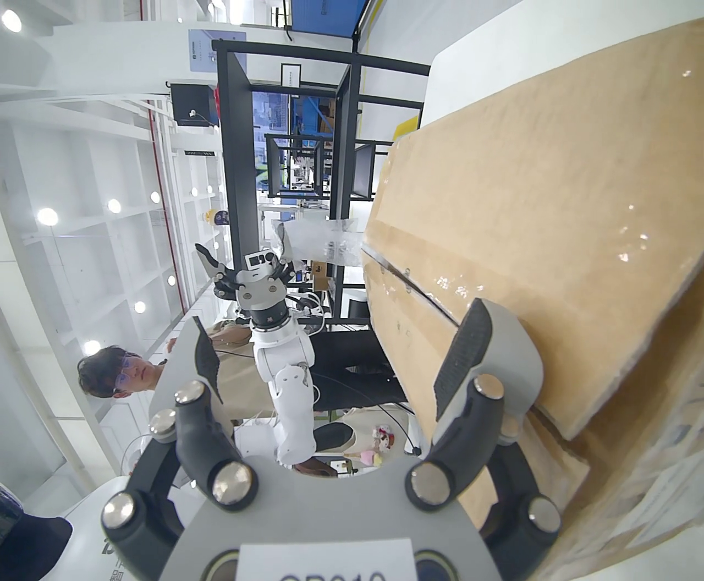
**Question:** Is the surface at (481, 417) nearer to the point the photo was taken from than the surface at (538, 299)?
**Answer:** Yep.

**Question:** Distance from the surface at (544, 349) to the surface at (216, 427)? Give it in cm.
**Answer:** 10.1 centimeters.

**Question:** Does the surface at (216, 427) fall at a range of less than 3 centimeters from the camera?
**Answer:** Nope.

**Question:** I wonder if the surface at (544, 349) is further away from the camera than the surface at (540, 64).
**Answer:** Nope.

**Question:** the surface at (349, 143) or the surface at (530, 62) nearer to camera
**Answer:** The surface at (530, 62).

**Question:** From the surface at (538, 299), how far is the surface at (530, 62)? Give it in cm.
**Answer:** 38.3 centimeters.

